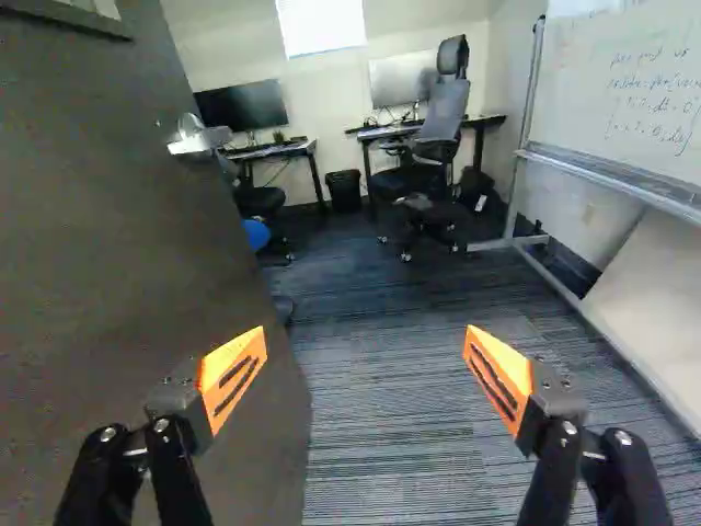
(1) Need depth of the office chair seen at (437, 109) from the camera. A rough figure will do.
Solution: 6 ft.
(2) Need depth of the black bin seen at (343, 190) from the camera. A rough figure will do.
Solution: 9 ft.
(3) Need depth of the dark door seen at (133, 284) from the camera. A rough figure will do.
Solution: 1 ft.
(4) Need depth of the spot at pixel (553, 125) from the camera. A rough figure will do.
Solution: 4 ft.
(5) Need depth of the spot at pixel (300, 109) from the camera. A rough figure will do.
Solution: 8 ft.
(6) Need depth of the spot at pixel (200, 61) from the camera. A rough figure will do.
Solution: 8 ft.
(7) does the spot at pixel (382, 46) sit further than 5 ft away from the lens
Solution: Yep.
